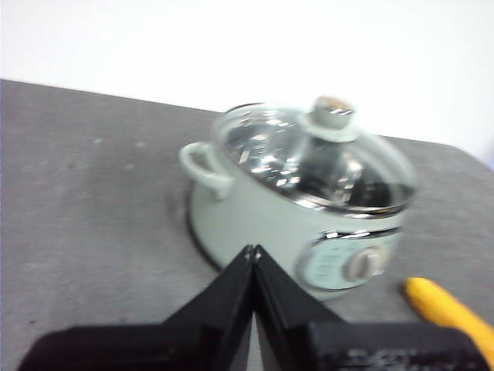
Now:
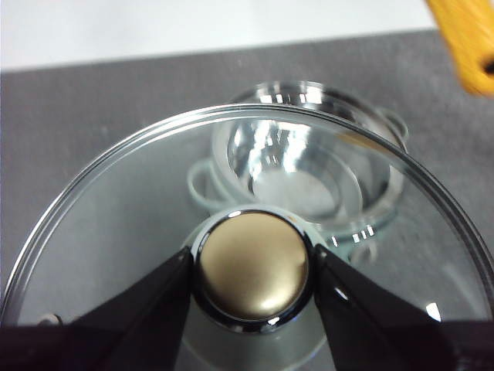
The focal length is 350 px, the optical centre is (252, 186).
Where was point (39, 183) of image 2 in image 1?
[10, 164]
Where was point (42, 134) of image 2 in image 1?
[30, 129]
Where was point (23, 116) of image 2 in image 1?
[17, 113]
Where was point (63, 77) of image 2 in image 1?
[70, 97]
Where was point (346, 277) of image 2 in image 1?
on the gripper
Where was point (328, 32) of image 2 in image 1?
hidden
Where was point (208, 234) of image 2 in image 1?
moved
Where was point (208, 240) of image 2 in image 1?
moved
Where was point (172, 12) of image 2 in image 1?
[190, 67]
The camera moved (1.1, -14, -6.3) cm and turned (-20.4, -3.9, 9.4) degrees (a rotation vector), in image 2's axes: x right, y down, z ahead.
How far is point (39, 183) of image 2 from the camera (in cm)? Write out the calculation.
In image 1: (10, 164)
Lens distortion: small
With the camera's turn undone = (10, 164) rotated by (20.4, 3.9, -9.4) degrees = (18, 76)
Shift in y = 76 - 183 = -107 px
Pixels from centre = 76 - 186 = -110 px
Depth = (focal length * move down - pixels from centre * move ahead) / shift = (350 * (-14) - (-110) * (-6.3)) / (-107) = (-4900 - 693) / (-107) = -5593 / (-107) = 52.3 cm
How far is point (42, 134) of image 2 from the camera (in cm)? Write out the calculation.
In image 1: (30, 129)
Lens distortion: small
With the camera's turn undone = (30, 129) rotated by (20.4, 3.9, -9.4) degrees = (23, 34)
Shift in y = 34 - 134 = -100 px
Pixels from centre = 34 - 186 = -152 px
Depth = (focal length * move down - pixels from centre * move ahead) / shift = (350 * (-14) - (-152) * (-6.3)) / (-100) = (-4900 - 957.6) / (-100) = -5857.6 / (-100) = 58.6 cm
